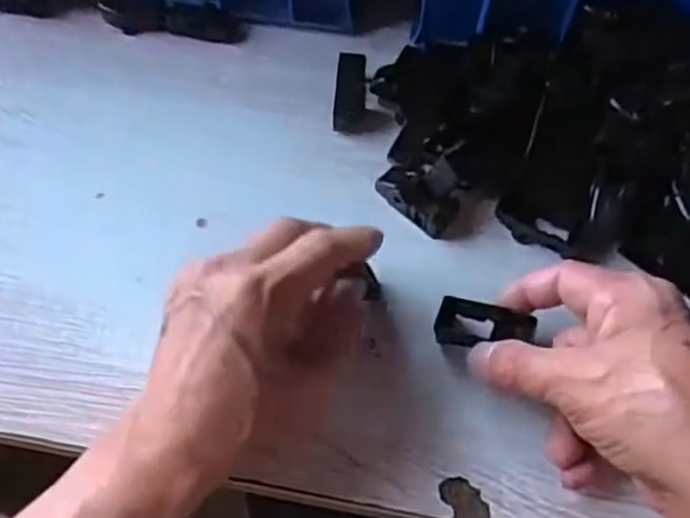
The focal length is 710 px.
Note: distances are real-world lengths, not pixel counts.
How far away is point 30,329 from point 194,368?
134 millimetres

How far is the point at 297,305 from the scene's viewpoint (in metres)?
0.32

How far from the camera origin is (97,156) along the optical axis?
0.43m

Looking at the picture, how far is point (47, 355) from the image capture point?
379 millimetres

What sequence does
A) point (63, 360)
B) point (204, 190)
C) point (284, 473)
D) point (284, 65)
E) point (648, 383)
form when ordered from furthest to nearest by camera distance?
point (284, 65) > point (204, 190) > point (63, 360) > point (284, 473) > point (648, 383)

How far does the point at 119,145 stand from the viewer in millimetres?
436

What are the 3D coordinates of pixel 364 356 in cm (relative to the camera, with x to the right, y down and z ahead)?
(1.0, 5.1, 37.4)

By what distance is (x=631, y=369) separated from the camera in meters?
0.29

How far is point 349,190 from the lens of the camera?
42.7 centimetres

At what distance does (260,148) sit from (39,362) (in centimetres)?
17.9

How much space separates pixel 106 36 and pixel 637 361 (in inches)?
15.20

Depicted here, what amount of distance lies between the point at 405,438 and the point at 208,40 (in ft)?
0.96

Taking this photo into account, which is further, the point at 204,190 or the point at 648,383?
the point at 204,190

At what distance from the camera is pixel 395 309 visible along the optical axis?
389 millimetres

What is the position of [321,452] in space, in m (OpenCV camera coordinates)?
(-0.012, 0.095, 0.347)

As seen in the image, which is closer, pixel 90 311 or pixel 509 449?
pixel 509 449

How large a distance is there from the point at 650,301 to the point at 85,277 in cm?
29.4

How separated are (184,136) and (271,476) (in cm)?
21.7

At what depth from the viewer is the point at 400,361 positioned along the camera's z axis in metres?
0.38

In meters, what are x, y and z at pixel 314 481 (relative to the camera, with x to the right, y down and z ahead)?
(-0.015, 0.108, 0.343)

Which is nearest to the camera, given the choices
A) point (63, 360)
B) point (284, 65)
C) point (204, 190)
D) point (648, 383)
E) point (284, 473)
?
point (648, 383)

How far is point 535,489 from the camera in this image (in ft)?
1.13

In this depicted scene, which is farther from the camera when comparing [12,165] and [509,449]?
[12,165]
